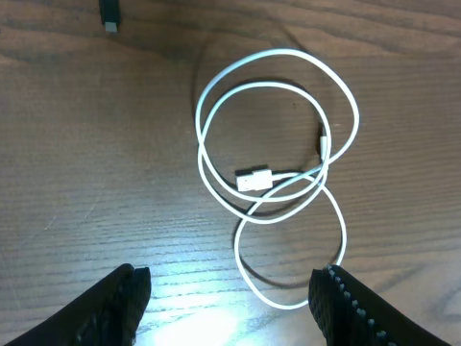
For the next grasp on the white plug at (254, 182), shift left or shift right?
right
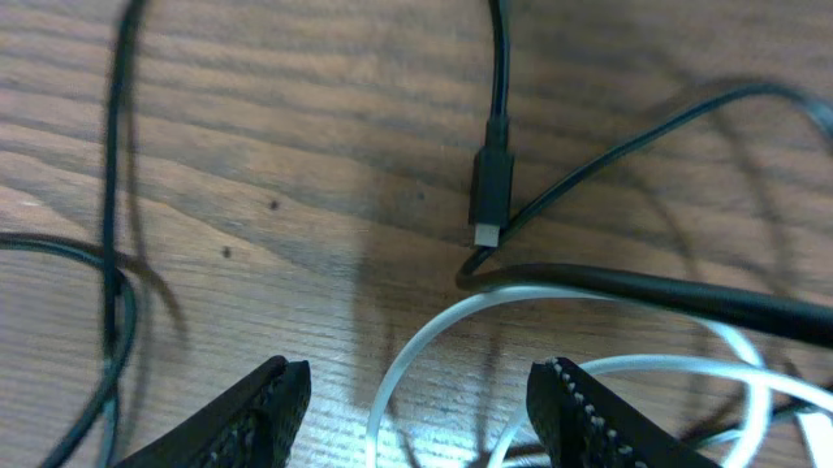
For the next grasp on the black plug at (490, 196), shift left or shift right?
right
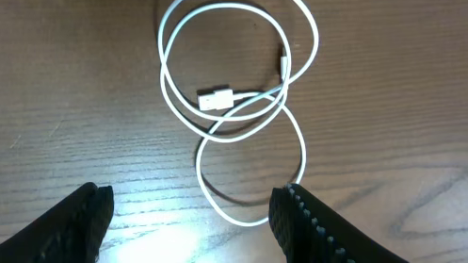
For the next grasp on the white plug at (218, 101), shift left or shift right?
right
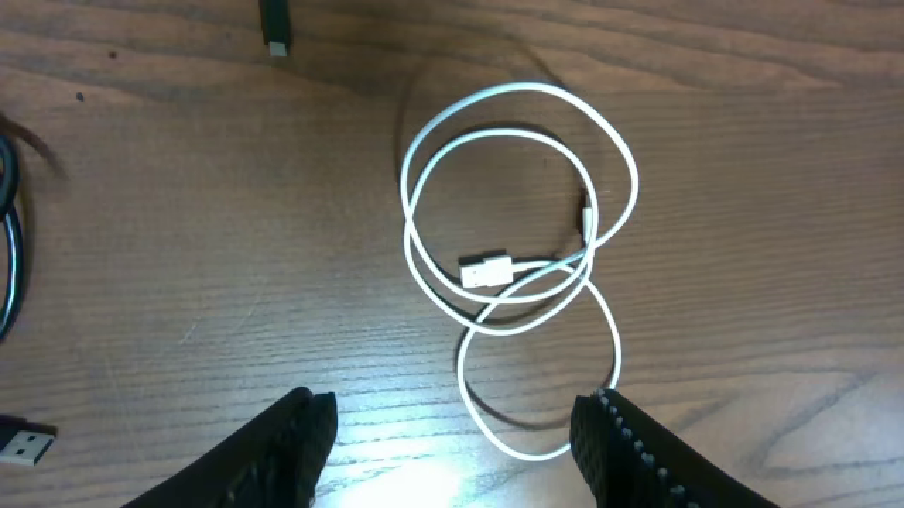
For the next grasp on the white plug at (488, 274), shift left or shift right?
right
